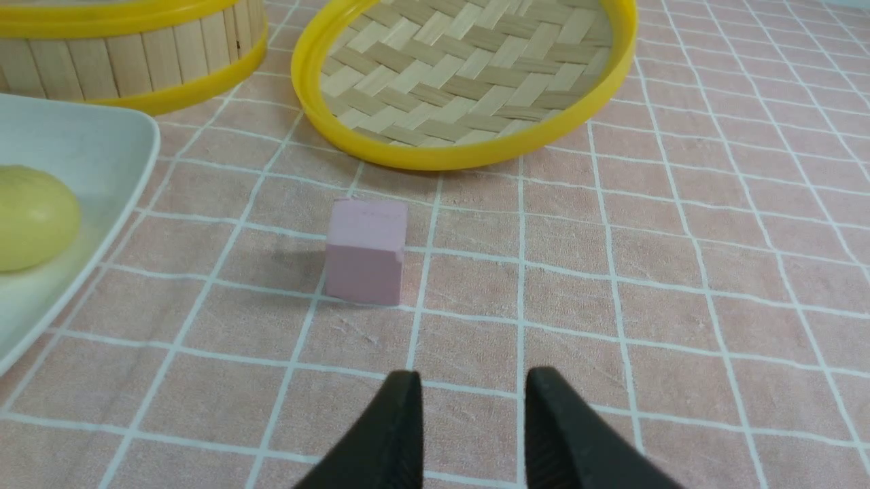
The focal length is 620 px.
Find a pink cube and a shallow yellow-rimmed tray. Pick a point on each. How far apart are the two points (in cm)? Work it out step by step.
Pink cube: at (370, 221), depth ≈ 27.7 cm
Shallow yellow-rimmed tray: at (442, 83), depth ≈ 42.0 cm
Difference in the image plane ≈ 10.7 cm
Depth difference = 42.0 − 27.7 = 14.3 cm
Distance = √(difference in the image plane² + depth difference²) = √(10.7² + 14.3²) = 17.9 cm
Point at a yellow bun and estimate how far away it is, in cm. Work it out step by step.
Position in the image: (41, 214)
Opposite edges: (40, 171), (40, 263)
Apparent span = 263 − 171 = 92 px
True span ≈ 4.1 cm
Depth = focal length × true span / apparent span = 620 × 4.1 / 92 = 27.6 cm
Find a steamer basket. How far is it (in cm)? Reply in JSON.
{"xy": [146, 55], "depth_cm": 35.9}
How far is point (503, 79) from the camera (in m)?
0.41
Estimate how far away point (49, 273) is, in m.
0.27
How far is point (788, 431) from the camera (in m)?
0.26
